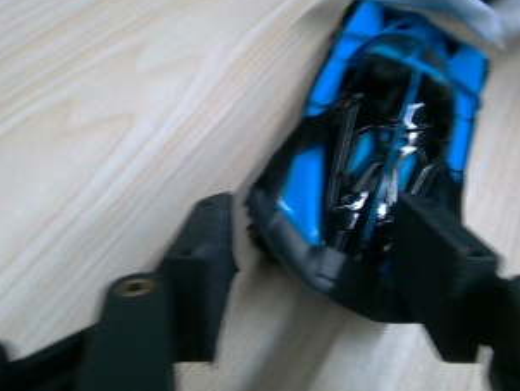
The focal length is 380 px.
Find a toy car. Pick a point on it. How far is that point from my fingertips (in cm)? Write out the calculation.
Where the fingertips would meet: at (312, 221), depth ≈ 11.4 cm
Toy car: at (377, 142), depth ≈ 10.6 cm
Ahead = object depth − fingertip depth = 10.6 − 11.4 = -0.8 cm
Right of the fingertips ≈ 1.8 cm
Down from the fingertips ≈ -2.3 cm
Distance = √(ahead² + right² + down²) = √((-0.8)² + 1.8² + (-2.3)²) = 3.0 cm
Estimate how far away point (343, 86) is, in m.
0.12
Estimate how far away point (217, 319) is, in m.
0.08
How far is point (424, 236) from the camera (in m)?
0.08
